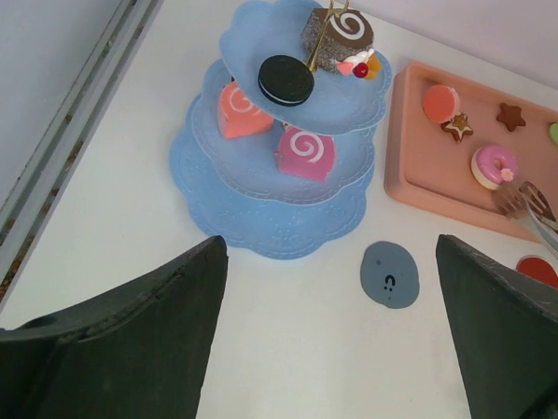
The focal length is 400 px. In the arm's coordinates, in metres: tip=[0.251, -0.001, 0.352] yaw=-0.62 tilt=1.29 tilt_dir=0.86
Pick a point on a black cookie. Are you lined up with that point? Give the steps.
Black cookie: pixel (285, 78)
Where the gripper would land if lowered vertically: (249, 324)
Gap right in the image ≈ -0.003 m
Gap up in the image ≈ 0.175 m
Image right, in the arm's axes = (cos(yaw), sin(yaw)) = (cos(-0.62), sin(-0.62)) = (0.814, -0.581)
Image up, in the arm's axes = (-sin(yaw), cos(yaw)) = (0.581, 0.814)
Move = gap right × image right + gap up × image up = -0.003 × (0.814, -0.581) + 0.175 × (0.581, 0.814) = (0.099, 0.144) m
Goal = tip + move = (0.251, -0.001) + (0.099, 0.144) = (0.350, 0.143) m
Distance to move = √(0.099² + 0.144²) = 0.175 m
Lined up (within 0.02 m)? 0.175 ≥ 0.02, so no
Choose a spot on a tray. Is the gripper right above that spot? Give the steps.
Tray: pixel (343, 108)
Where the gripper would land if lowered vertically: (249, 324)
Gap right in the image ≈ 0.050 m
Gap up in the image ≈ 0.162 m
Image right, in the arm's axes = (cos(yaw), sin(yaw)) = (cos(-0.62), sin(-0.62)) = (0.814, -0.581)
Image up, in the arm's axes = (-sin(yaw), cos(yaw)) = (0.581, 0.814)
Move = gap right × image right + gap up × image up = 0.050 × (0.814, -0.581) + 0.162 × (0.581, 0.814) = (0.135, 0.103) m
Goal = tip + move = (0.251, -0.001) + (0.135, 0.103) = (0.386, 0.102) m
Distance to move = √(0.135² + 0.103²) = 0.170 m
Lined up (within 0.02 m)? 0.170 ≥ 0.02, so no
